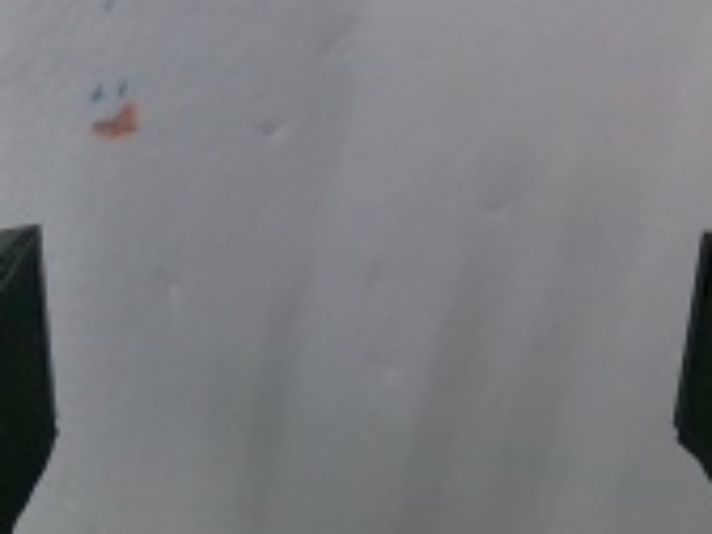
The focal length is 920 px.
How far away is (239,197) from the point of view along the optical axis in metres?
0.17

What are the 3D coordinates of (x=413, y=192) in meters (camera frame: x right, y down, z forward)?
(0.010, -0.014, 0.171)

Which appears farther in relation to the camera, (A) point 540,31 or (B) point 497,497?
(B) point 497,497

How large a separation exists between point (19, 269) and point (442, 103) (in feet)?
0.31

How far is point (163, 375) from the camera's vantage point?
182 mm

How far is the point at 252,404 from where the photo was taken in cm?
18.3

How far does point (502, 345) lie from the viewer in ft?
0.58

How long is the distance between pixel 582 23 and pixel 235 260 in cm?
7.6

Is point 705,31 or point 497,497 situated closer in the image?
point 705,31

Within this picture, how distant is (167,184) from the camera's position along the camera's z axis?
17.3 cm

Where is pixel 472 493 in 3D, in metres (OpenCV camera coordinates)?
(0.022, 0.044, 0.184)

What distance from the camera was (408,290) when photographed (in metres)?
0.17

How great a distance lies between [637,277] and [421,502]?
0.06 metres

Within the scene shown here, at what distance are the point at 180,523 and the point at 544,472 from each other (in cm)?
7.4

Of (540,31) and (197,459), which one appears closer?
(540,31)

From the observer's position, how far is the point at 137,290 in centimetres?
17.9

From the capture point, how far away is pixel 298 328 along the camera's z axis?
0.18 meters

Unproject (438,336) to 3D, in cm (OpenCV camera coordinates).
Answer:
(1.5, 1.3, 17.7)

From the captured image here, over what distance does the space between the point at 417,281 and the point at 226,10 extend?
0.06 meters

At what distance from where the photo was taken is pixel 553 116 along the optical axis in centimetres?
16.6

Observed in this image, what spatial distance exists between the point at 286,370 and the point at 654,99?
84mm
